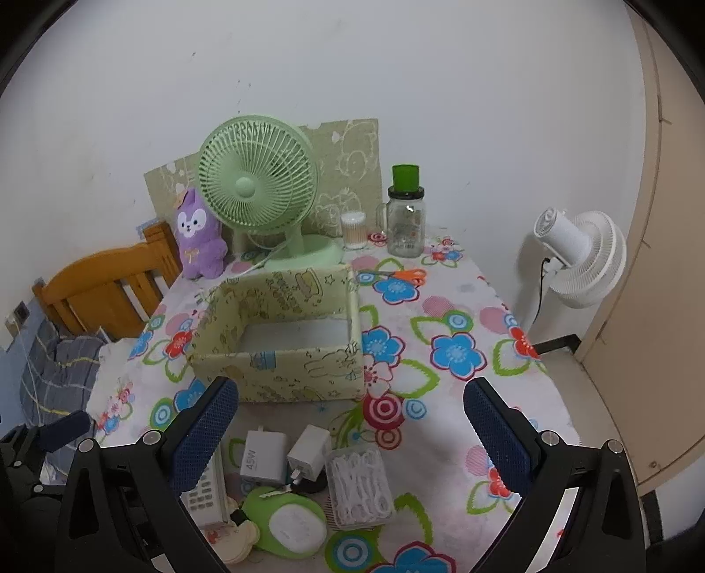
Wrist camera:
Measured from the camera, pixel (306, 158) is 36.1 cm away.
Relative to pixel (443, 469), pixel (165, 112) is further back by 17.5 cm.
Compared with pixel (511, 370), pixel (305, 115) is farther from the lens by 16.6 cm.
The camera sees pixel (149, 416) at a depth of 30.0 cm.
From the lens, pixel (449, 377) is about 32.3 cm away.
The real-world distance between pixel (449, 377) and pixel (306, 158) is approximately 36.9 cm.
